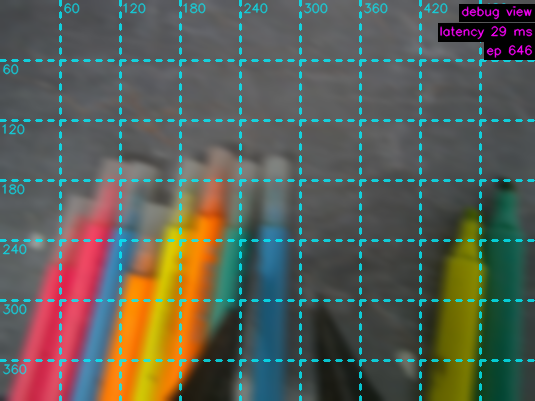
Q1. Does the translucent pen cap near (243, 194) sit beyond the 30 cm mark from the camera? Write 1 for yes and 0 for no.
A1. 0

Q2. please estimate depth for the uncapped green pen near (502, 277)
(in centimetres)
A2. 10.7 cm

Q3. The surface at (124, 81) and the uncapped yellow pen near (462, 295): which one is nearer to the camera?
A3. the uncapped yellow pen near (462, 295)

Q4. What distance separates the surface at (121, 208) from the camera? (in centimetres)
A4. 12.6 cm

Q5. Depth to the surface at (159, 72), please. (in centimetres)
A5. 15.1 cm

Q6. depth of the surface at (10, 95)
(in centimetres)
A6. 15.8 cm

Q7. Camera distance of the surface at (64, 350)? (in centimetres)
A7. 11.8 cm

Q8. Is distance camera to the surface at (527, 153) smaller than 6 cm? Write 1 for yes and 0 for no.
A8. 0

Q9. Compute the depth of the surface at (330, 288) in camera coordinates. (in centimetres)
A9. 12.4 cm

